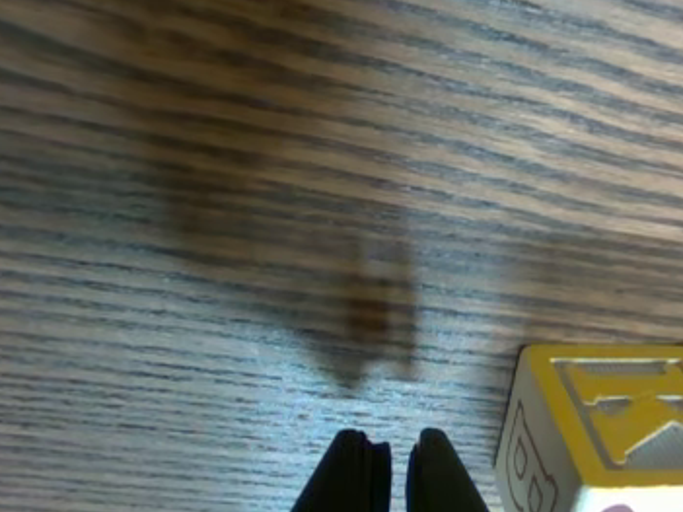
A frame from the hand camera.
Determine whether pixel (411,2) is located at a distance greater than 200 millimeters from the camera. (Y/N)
N
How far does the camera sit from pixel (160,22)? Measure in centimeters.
about 7.7 centimeters
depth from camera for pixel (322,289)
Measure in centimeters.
about 9.7 centimeters
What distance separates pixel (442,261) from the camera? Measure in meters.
about 0.095 meters
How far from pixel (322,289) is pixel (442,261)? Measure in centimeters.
about 1.9 centimeters
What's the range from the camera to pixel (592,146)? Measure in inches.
about 3.4 inches
